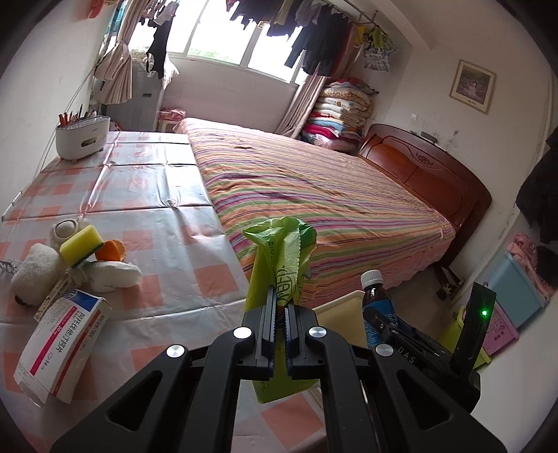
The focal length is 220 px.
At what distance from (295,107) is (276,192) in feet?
8.465

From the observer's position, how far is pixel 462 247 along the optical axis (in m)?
1.501

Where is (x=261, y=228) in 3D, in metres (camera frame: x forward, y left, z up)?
(0.139, 0.012, 0.005)

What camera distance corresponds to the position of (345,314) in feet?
1.235

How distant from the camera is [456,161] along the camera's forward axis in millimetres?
1472

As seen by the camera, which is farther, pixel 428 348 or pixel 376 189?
pixel 376 189

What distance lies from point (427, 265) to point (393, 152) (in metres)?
1.370

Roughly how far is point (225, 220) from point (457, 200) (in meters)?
2.072

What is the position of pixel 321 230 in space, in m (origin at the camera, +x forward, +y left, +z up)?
(0.526, -0.105, 0.015)

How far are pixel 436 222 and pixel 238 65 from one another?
8.999 feet

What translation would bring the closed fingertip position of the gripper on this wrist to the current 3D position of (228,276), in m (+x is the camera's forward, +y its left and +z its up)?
(0.188, 0.077, -0.026)

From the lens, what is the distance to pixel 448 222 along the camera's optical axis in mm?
1508

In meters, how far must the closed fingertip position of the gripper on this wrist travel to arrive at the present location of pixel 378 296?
0.172

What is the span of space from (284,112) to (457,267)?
2900mm

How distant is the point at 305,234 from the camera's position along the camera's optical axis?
13.3 centimetres

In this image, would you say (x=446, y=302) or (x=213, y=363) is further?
(x=446, y=302)

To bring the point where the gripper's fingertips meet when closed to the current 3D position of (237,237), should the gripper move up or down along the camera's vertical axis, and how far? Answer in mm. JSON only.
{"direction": "up", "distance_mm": 34}

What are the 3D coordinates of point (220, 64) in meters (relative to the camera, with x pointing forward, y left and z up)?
(1.877, 0.701, 2.065)

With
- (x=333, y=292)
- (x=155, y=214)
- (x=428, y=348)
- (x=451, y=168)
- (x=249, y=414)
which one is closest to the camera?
(x=428, y=348)

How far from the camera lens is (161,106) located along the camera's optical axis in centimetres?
188.4

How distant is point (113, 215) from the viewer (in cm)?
32.6

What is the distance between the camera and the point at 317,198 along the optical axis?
0.681m

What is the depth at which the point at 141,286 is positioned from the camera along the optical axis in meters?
0.245

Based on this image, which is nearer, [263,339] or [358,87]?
[263,339]

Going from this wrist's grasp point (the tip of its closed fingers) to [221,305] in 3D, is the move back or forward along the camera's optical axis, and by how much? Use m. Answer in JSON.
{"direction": "forward", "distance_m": 0.145}

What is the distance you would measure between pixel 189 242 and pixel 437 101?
2.681 meters

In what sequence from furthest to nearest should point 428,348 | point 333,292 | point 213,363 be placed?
point 333,292, point 428,348, point 213,363
